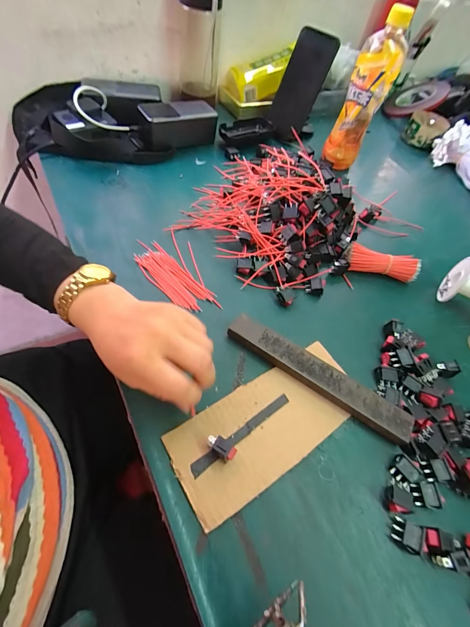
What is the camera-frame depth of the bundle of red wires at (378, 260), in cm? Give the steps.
Edges: (346, 254), (419, 273)
Physical size across the view ≈ 10.5 cm
Apparent size = √((419 - 346)² + (273 - 254)²) = 75 px
Focal length ≈ 290 px
Distance = focal length · physical size / apparent size = 290 · 10.5 / 75 = 40.6 cm
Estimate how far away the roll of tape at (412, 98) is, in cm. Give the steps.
Edges: (382, 107), (450, 90)
Physical size across the view ≈ 16.8 cm
Apparent size = √((450 - 382)² + (107 - 90)²) = 70 px
Distance = focal length · physical size / apparent size = 290 · 16.8 / 70 = 69.6 cm
